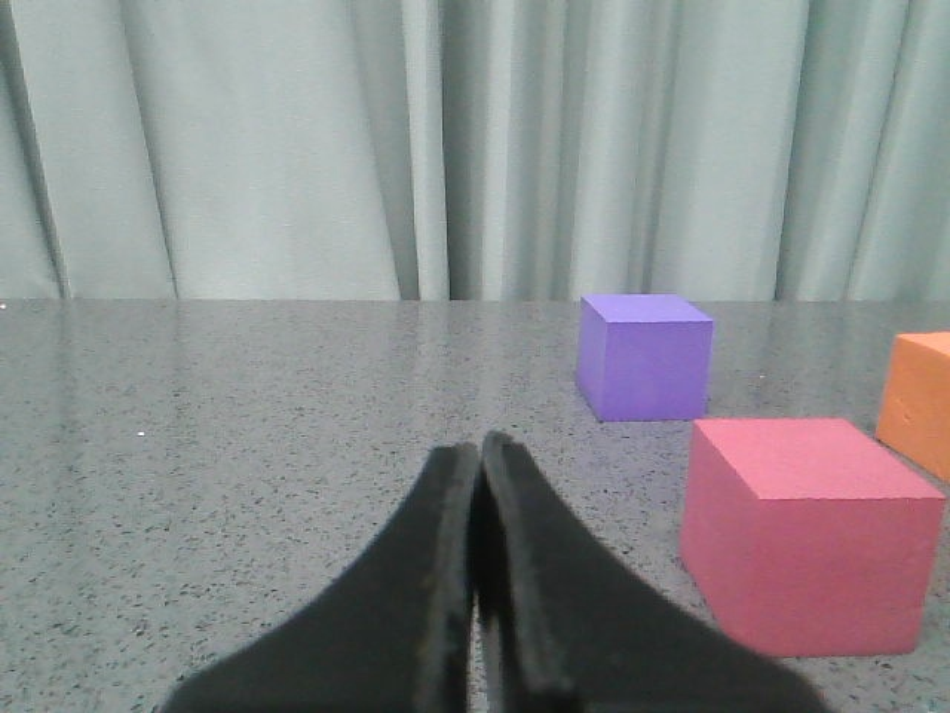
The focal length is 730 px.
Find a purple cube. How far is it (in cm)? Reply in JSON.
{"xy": [646, 355], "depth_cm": 40.7}
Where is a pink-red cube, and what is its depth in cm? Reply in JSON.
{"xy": [809, 532], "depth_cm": 22.7}
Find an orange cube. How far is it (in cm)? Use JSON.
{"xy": [921, 403], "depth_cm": 37.0}
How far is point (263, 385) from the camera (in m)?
0.461
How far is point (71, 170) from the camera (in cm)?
60.8
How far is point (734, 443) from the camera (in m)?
0.260
